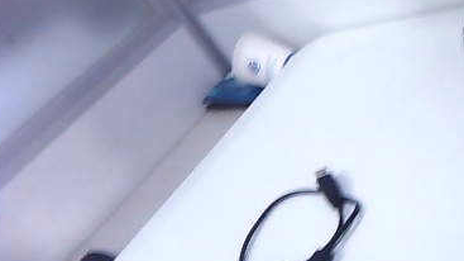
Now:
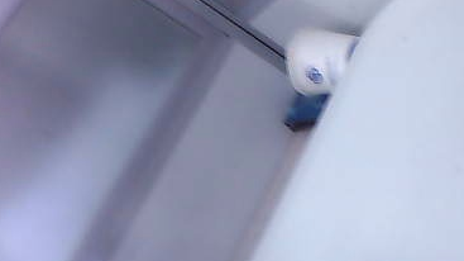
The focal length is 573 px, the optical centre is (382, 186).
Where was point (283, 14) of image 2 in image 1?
[234, 19]
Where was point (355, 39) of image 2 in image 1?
[292, 53]
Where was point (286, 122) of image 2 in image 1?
[204, 101]
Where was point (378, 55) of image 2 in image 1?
[317, 63]
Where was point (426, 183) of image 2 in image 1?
[357, 131]
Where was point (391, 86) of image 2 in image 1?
[328, 82]
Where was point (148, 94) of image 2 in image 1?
[98, 41]
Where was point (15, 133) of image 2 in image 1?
out of view
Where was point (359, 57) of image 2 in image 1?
[298, 63]
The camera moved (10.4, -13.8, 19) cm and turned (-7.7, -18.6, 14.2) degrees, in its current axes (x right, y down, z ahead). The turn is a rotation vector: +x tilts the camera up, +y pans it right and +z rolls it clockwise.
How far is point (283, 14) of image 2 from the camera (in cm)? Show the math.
In image 1: (234, 19)
Lens distortion: small
Without the rotation = (234, 19) rotated by (7.7, 18.6, -14.2) degrees = (373, -40)
Disparity in x = 373 - 283 = 90 px
Pixels from centre = 373 - 382 = -9 px
Depth = (focal length * move right - pixels from centre * move ahead) / disparity = (573 * 10.4 - (-9) * 19) / 90 = (5959.2 - (-171)) / 90 = 6130.2 / 90 = 68.1 cm
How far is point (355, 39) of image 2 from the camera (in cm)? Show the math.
In image 1: (292, 53)
Lens distortion: small
Without the rotation = (292, 53) rotated by (7.7, 18.6, -14.2) degrees = (437, -26)
Disparity in x = 437 - 355 = 82 px
Pixels from centre = 437 - 382 = 55 px
Depth = (focal length * move right - pixels from centre * move ahead) / disparity = (573 * 10.4 - 55 * 19) / 82 = (5959.2 - 1045) / 82 = 4914.2 / 82 = 59.9 cm
